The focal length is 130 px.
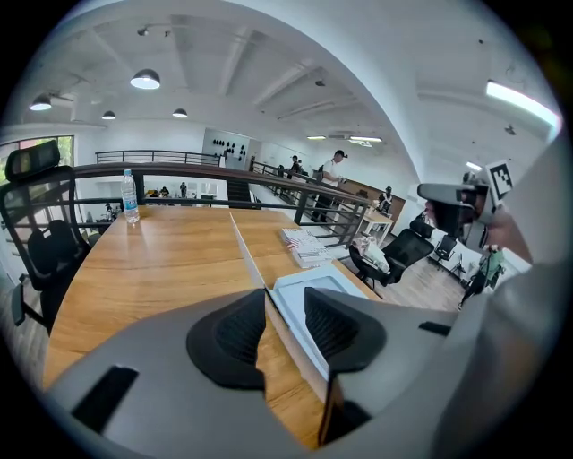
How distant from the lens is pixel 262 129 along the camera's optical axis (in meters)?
5.79

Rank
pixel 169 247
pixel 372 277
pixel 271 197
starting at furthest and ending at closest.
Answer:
pixel 271 197 > pixel 372 277 > pixel 169 247

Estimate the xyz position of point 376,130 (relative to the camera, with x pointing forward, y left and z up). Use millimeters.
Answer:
(3692, -3310, 3389)

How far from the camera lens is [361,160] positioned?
5171mm

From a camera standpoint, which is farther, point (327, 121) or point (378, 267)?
point (327, 121)

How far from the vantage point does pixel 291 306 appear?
33.5 centimetres

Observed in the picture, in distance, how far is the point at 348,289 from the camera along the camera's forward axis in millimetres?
382

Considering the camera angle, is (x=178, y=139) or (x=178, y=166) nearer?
(x=178, y=166)

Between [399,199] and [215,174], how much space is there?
5.83 metres

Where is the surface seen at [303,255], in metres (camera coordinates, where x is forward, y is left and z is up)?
(0.529, -0.075, -0.125)

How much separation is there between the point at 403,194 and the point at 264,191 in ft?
16.99

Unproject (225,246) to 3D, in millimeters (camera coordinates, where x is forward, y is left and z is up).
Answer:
(496, 229, -83)

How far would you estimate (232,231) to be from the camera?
1.972ft

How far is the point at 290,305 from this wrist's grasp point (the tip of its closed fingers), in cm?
28.2

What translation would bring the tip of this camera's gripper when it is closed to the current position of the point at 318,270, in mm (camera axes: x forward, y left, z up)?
(309, -103, -95)

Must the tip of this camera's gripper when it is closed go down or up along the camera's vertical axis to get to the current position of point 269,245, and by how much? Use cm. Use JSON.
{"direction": "down", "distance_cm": 3.7}

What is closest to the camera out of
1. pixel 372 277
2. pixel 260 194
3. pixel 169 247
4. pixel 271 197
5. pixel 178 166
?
pixel 169 247

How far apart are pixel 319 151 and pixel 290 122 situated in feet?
7.36

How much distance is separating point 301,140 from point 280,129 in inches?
52.31

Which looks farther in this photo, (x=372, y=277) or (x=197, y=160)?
(x=197, y=160)

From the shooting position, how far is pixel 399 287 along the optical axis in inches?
66.59

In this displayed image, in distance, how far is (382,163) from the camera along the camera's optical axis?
4440 millimetres

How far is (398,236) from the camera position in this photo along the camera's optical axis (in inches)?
56.01

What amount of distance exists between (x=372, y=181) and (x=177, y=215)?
20.645 feet

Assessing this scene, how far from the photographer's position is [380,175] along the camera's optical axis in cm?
458.3

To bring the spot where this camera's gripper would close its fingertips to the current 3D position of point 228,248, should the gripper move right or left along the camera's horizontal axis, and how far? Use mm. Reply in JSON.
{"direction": "left", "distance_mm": 219}

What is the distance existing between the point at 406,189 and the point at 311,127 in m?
5.01
